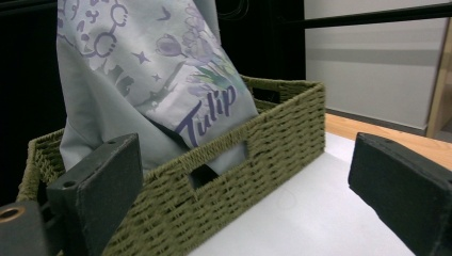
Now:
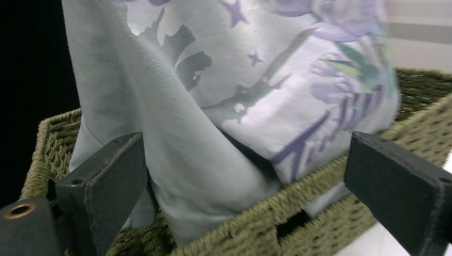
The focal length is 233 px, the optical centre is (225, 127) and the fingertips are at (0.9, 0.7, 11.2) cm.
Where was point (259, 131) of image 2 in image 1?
[165, 114]
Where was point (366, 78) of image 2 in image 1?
[218, 82]
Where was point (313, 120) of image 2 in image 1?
[193, 106]
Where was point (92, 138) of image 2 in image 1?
[73, 130]
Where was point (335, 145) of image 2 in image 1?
[218, 123]
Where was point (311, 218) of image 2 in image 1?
[218, 175]
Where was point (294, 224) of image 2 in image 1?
[206, 180]
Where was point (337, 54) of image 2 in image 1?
[198, 72]
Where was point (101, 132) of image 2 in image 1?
[79, 126]
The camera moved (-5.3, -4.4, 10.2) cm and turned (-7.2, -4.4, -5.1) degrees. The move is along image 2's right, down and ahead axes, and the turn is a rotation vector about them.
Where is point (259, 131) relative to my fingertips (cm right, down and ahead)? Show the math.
In image 1: (165, 114)
Lens distortion: small
With the camera's turn undone = (165, 114) rotated by (7.2, 4.4, 5.1) degrees = (186, 80)
Parallax in x = 186 - 259 = -73 px
Pixels from centre = 186 - 225 = -39 px
Depth = (focal length · move right - pixels from centre · move ahead) / parallax = (233 · (-5.3) - (-39) · 10.2) / (-73) = (-1234.9 - (-397.8)) / (-73) = -837.1 / (-73) = 11.5 cm
Right of the camera = (x - centre x) · depth / focal length = (259 - 225) · 11.5 / 233 = 1.7 cm
Down from the camera = (y - centre y) · depth / focal length = (131 - 127) · 11.5 / 233 = 0.2 cm
From the fingertips = (right, down, depth) - fingertips = (1.7, 0.2, 11.5) - (0.9, 0.7, 11.2) = (0.8, -0.5, 0.3) cm
Between the fingers? yes
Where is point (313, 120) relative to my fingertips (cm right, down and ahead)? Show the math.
In image 1: (193, 106)
Lens distortion: small
With the camera's turn undone = (193, 106) rotated by (7.2, 4.4, 5.1) degrees = (214, 74)
Parallax in x = 214 - 313 = -99 px
Pixels from centre = 214 - 225 = -11 px
Depth = (focal length · move right - pixels from centre · move ahead) / parallax = (233 · (-5.3) - (-11) · 10.2) / (-99) = (-1234.9 - (-112.2)) / (-99) = -1122.7 / (-99) = 11.3 cm
Right of the camera = (x - centre x) · depth / focal length = (313 - 225) · 11.3 / 233 = 4.3 cm
Down from the camera = (y - centre y) · depth / focal length = (120 - 127) · 11.3 / 233 = -0.3 cm
From the fingertips = (right, down, depth) - fingertips = (4.3, -0.3, 11.3) - (0.9, 0.7, 11.2) = (3.4, -1.0, 0.1) cm
Between the fingers? maybe
